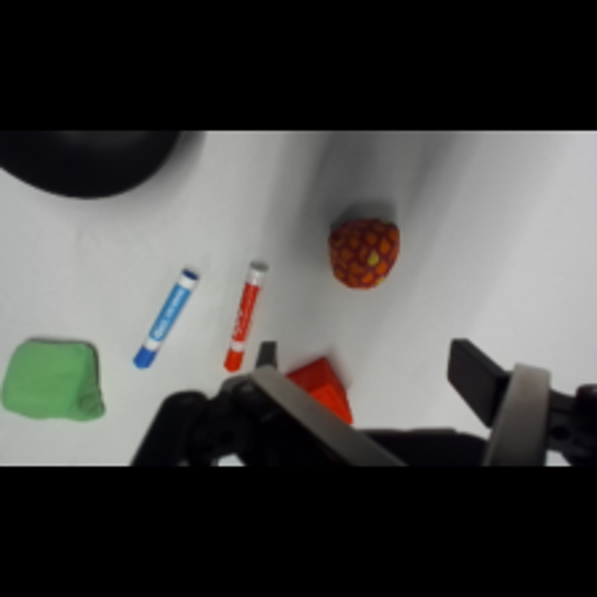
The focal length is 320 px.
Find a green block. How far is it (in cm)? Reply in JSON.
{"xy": [54, 379], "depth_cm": 33.3}
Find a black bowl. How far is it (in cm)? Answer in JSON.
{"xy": [86, 163], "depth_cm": 27.3}
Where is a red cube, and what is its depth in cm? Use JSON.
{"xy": [321, 387], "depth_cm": 32.9}
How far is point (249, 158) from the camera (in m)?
0.290
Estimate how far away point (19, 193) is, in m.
0.296
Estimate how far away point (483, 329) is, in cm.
35.5
